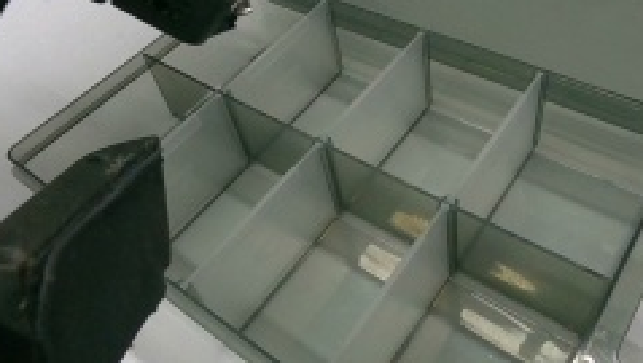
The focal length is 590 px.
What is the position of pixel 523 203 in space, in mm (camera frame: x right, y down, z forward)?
(74, 8, 210)

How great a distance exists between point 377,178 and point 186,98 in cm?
9.6

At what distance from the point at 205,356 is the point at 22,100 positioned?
181mm

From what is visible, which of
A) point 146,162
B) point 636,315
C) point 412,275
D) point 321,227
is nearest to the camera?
point 146,162

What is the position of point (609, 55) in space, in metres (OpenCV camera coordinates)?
(0.128, -0.056, 0.247)

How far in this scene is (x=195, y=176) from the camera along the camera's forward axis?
8.83 inches

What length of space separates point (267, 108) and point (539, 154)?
109mm

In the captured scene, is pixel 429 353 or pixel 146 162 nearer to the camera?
pixel 146 162

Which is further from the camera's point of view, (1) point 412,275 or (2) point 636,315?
(1) point 412,275

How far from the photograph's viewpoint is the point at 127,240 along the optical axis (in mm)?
80

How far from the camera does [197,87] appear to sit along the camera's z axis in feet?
0.735

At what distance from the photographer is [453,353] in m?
0.182

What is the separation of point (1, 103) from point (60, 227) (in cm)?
27.3

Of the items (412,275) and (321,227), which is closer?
(412,275)

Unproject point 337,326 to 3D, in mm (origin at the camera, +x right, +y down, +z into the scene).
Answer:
(6, 47, 195)

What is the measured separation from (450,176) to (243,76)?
8.8 cm

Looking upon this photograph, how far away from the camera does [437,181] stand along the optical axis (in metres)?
0.224

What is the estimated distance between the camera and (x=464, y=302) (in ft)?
0.626

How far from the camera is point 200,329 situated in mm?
206

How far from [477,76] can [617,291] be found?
9.8 cm

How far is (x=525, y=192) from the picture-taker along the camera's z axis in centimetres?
21.2

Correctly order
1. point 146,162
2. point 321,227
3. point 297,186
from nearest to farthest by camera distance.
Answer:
point 146,162 < point 297,186 < point 321,227

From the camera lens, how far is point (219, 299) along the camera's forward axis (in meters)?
0.184
